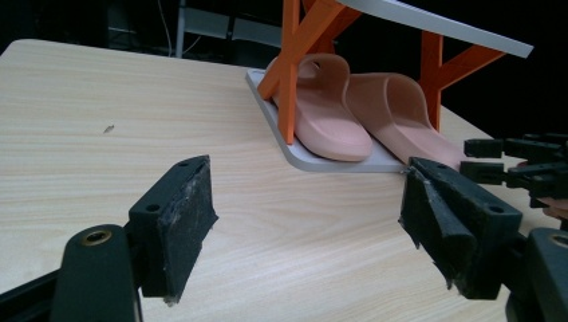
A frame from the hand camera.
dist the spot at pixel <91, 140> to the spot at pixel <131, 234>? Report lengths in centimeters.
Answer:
approx. 24.3 centimeters
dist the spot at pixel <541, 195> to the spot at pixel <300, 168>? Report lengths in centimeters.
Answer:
approx. 23.0 centimeters
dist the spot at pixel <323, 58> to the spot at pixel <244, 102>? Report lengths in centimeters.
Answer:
approx. 12.5 centimeters
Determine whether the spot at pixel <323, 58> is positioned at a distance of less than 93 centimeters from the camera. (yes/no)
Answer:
yes
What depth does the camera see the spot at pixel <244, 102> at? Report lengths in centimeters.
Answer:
approx. 41.2 centimeters
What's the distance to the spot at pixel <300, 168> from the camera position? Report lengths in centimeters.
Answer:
approx. 31.7 centimeters
